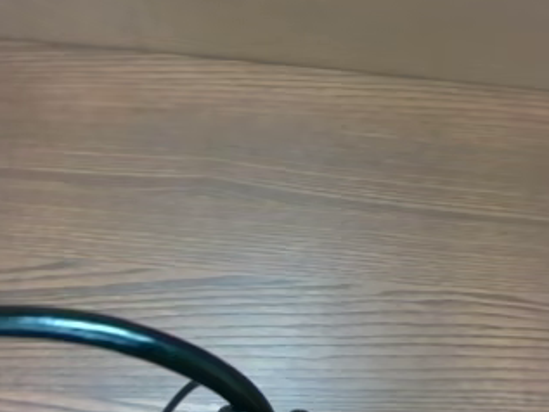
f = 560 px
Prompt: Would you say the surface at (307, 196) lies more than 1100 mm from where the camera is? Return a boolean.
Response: False

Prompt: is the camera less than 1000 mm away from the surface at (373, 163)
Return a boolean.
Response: True

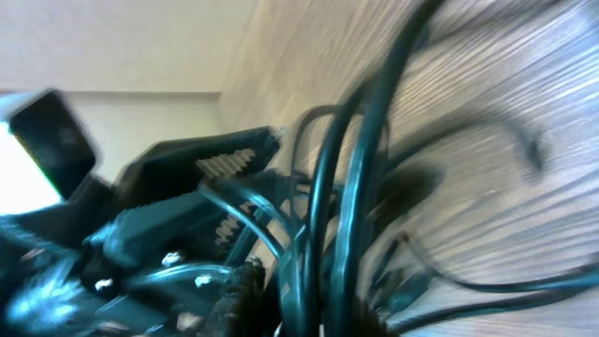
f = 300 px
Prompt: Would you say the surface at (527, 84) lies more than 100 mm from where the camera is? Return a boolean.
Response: True

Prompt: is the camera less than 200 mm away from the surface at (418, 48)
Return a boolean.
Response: False

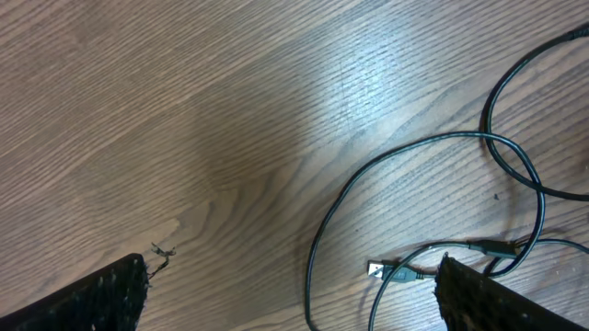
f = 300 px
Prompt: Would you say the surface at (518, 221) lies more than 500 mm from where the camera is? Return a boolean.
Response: False

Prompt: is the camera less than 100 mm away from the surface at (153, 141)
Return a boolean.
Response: False

